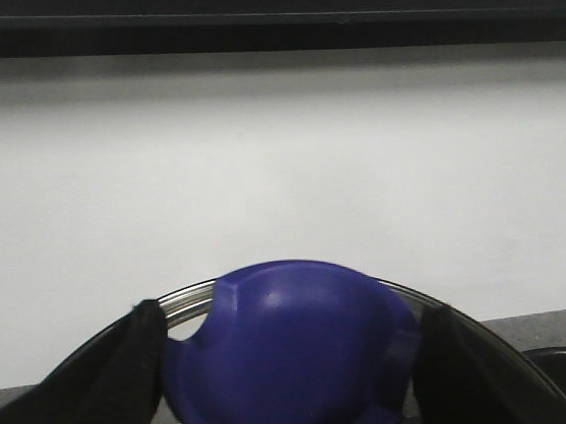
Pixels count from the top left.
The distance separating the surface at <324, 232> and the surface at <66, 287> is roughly 222 millimeters.
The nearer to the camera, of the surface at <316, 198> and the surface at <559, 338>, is the surface at <316, 198>.
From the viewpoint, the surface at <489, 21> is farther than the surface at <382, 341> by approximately 198 millimeters.
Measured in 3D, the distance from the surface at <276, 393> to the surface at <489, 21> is 292 millimeters.
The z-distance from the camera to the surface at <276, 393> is 120 millimeters.
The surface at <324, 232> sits 449 millimeters from the camera.
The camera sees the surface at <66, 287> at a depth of 425 millimeters.
